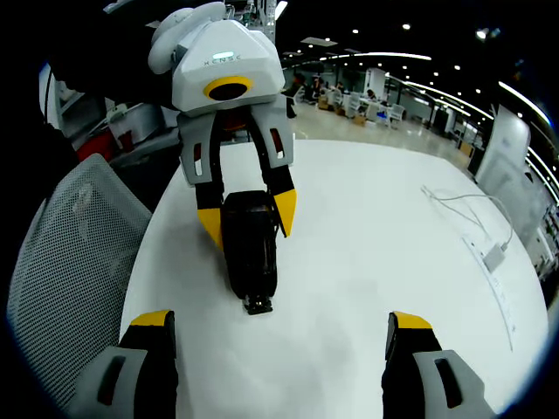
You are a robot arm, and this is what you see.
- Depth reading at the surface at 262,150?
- 15.1 cm.
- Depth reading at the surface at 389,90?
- 357.8 cm.
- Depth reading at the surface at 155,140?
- 79.9 cm.
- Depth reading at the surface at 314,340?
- 14.3 cm.
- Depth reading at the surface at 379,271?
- 19.1 cm.
